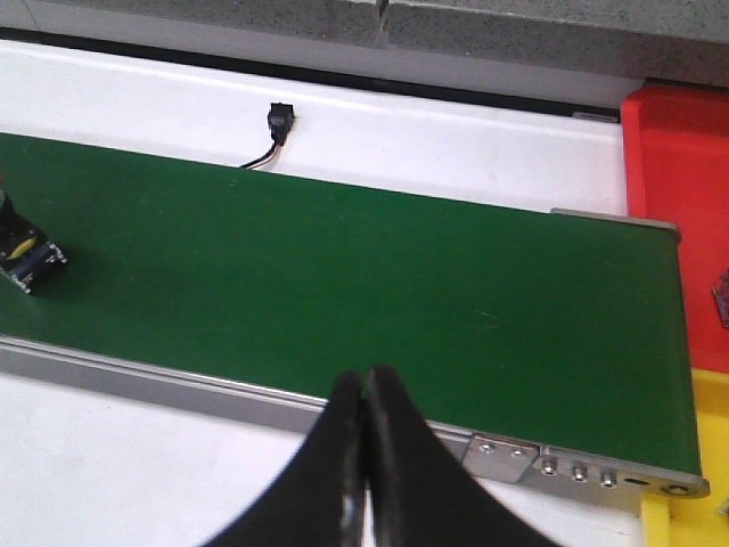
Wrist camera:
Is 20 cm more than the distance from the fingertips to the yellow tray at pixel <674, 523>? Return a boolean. false
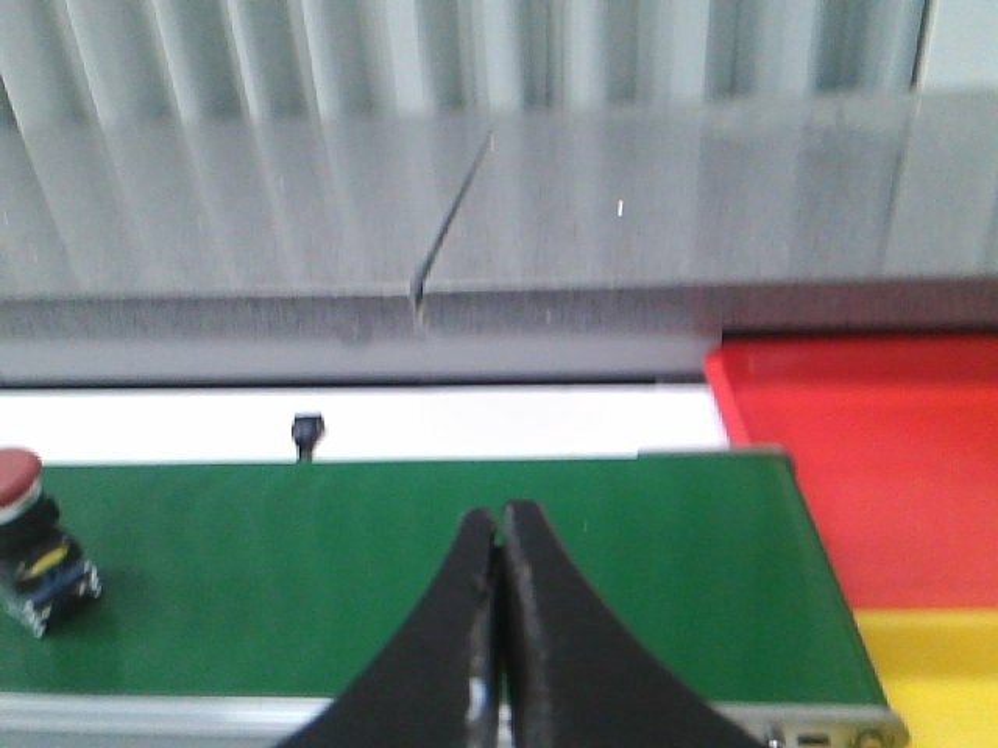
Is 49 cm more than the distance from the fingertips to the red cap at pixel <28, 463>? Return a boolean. true
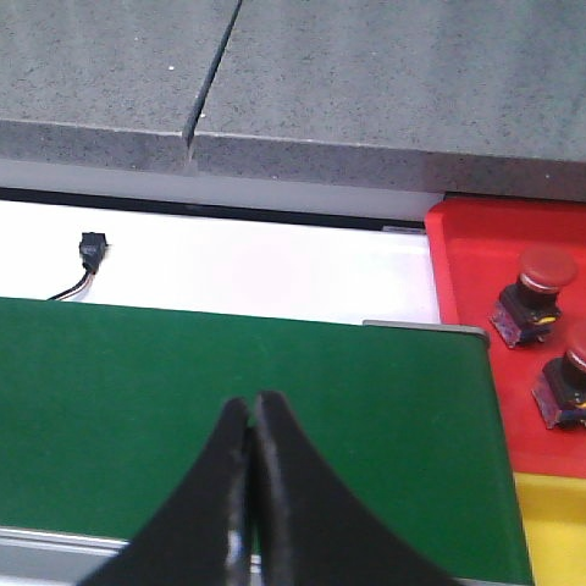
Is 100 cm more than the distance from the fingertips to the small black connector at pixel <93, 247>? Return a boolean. true
